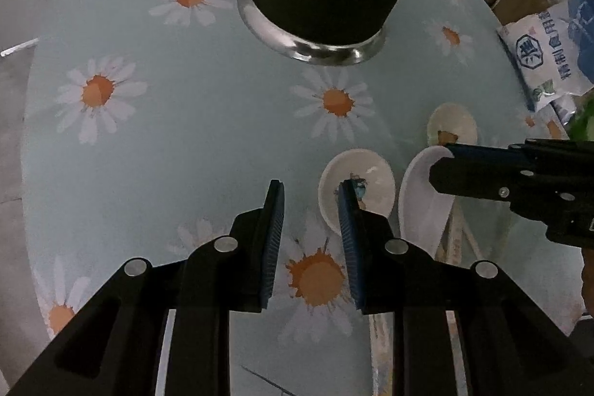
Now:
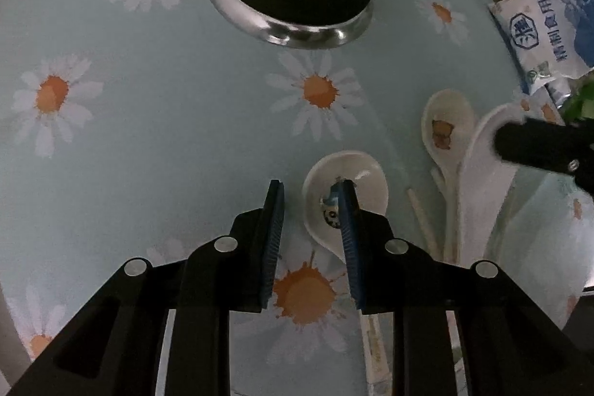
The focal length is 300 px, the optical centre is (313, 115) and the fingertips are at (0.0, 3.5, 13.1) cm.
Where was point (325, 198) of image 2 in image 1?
[340, 191]
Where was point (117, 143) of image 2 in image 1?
[157, 136]
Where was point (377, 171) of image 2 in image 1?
[385, 168]
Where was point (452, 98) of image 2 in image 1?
[455, 111]
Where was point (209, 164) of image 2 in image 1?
[239, 157]
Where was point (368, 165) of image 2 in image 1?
[377, 163]
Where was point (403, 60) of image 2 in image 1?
[412, 78]
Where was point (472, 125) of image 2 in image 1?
[474, 136]
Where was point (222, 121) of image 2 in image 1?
[252, 123]
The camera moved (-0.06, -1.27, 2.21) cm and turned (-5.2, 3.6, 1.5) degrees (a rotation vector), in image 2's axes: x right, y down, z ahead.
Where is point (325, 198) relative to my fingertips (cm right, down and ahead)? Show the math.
In image 1: (340, 191)
Lens distortion: small
With the camera's turn undone = (340, 191) rotated by (5.2, -3.6, -1.5) degrees = (322, 162)
Shift in y = 162 - 198 = -36 px
Pixels from centre = 162 - 115 = 47 px
Depth = (focal length * move down - pixels from centre * move ahead) / shift = (300 * (-1.27) - 47 * 2.21) / (-36) = (-381 - 103.87) / (-36) = -484.87 / (-36) = 13.5 cm
Right of the camera = (x - centre x) * depth / focal length = (325 - 313) * 13.5 / 300 = 0.5 cm
Down from the camera = (y - centre y) * depth / focal length = (198 - 115) * 13.5 / 300 = 3.7 cm
From the fingertips = (right, down, depth) - fingertips = (0.5, 3.7, 13.5) - (0.0, 3.5, 13.1) = (0.5, 0.2, 0.4) cm
Between the fingers? yes
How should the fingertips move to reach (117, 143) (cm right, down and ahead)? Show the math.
In image 1: (157, 136)
Lens distortion: too large to triangulate
Estimated depth ≈ 11.6 cm
Right of the camera ≈ -9.1 cm
Down from the camera ≈ 1.3 cm
From the fingertips = (right, down, depth) - fingertips = (-9.1, 1.3, 11.6) - (0.0, 3.5, 13.1) = (-9.1, -2.2, -1.5) cm
Between the fingers? no
